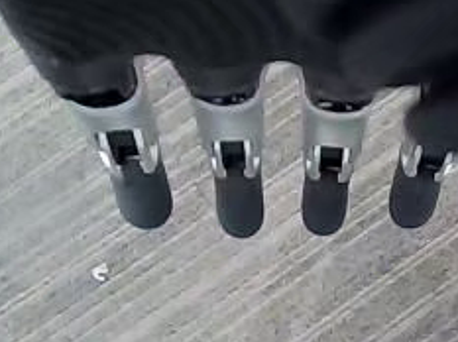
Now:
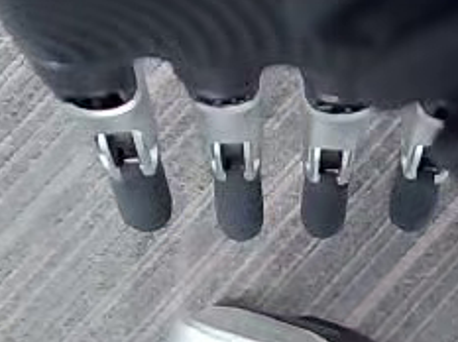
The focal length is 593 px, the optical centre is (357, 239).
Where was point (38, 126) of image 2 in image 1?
[178, 247]
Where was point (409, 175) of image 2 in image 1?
on the gripper
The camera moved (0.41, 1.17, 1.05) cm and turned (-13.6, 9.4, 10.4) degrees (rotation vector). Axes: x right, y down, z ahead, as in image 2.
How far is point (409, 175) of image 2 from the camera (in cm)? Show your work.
Match in image 1: it moves with the camera, so can't triangulate
Depth ≈ 18.4 cm
